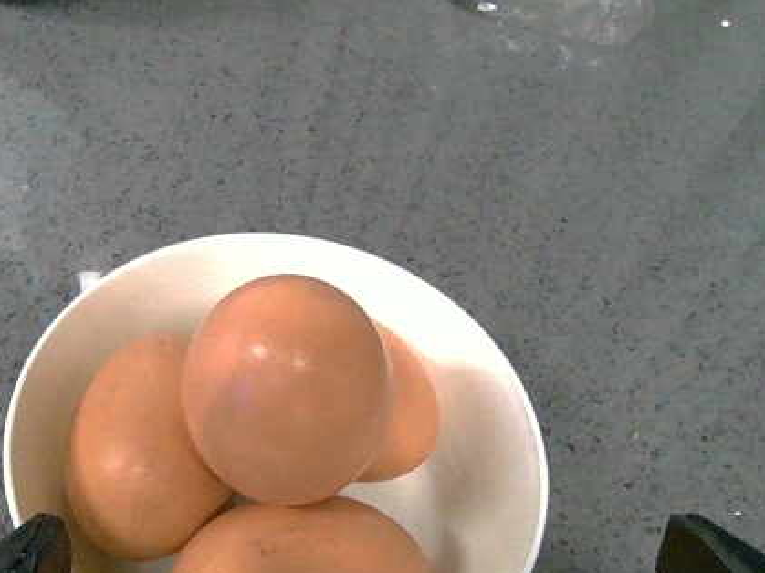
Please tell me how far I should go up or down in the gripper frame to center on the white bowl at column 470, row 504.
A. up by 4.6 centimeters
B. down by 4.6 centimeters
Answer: B.
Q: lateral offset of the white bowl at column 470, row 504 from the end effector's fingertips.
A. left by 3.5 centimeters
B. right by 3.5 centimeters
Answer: B.
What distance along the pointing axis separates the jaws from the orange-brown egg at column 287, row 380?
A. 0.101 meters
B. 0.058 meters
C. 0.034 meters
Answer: C.
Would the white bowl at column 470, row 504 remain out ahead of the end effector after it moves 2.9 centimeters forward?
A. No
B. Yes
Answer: B.
